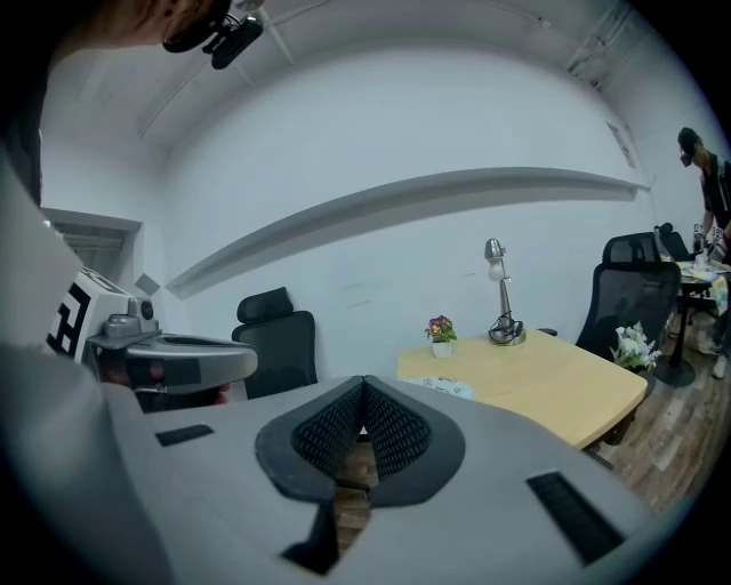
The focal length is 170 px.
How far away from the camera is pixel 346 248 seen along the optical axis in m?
0.926

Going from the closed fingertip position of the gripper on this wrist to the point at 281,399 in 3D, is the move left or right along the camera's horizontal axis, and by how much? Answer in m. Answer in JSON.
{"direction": "left", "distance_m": 0.033}

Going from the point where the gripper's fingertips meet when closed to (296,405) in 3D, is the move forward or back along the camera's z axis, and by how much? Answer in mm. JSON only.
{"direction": "back", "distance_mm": 39}

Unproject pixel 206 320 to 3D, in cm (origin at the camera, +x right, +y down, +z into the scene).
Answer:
(-133.1, 24.6, 113.3)

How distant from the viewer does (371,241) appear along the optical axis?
0.904m

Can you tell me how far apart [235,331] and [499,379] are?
4.154 feet

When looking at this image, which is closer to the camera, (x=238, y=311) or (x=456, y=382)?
(x=456, y=382)

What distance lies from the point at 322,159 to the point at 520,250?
1.198 meters

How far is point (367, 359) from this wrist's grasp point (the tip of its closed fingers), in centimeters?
90.6

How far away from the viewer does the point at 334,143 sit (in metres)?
0.732

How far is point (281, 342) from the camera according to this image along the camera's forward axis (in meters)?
0.882

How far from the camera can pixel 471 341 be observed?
0.660 m

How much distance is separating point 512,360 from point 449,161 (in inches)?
34.52

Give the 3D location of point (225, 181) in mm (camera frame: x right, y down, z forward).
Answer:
(-927, -733, 842)

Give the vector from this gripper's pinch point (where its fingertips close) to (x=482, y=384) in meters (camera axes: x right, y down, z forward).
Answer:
(0.320, 0.196, 0.267)

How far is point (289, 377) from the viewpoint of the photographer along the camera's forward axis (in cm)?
82.7

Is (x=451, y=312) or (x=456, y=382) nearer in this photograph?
(x=456, y=382)

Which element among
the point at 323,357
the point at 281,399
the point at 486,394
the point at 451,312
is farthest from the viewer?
the point at 323,357

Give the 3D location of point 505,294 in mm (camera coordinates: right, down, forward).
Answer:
(539, 12, 555)

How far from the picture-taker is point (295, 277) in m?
0.980

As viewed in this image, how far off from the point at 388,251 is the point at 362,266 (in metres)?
0.161

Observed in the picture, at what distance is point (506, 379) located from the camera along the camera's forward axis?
0.353 metres

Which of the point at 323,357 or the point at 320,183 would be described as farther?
the point at 323,357

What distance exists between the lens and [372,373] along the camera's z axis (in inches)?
37.32

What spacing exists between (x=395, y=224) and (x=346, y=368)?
0.865m

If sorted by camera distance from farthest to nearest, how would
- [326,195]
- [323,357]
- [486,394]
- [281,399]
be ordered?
[323,357], [326,195], [486,394], [281,399]

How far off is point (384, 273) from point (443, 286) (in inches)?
12.73
